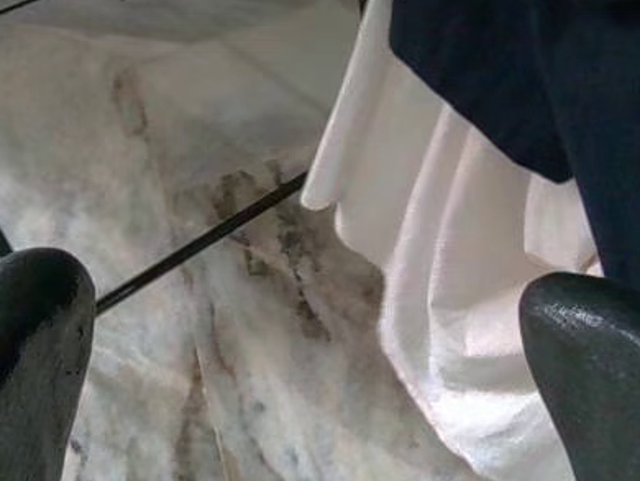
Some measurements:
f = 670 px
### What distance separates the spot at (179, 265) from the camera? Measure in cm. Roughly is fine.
Depth: 84 centimeters.

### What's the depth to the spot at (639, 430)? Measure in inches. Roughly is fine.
Approximately 3 inches.

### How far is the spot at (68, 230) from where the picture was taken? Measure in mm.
Close to 888 millimeters.

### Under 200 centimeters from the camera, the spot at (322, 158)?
Yep

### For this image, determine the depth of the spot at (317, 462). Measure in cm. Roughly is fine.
Roughly 74 centimeters.

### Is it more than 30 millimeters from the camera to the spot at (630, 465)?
Yep

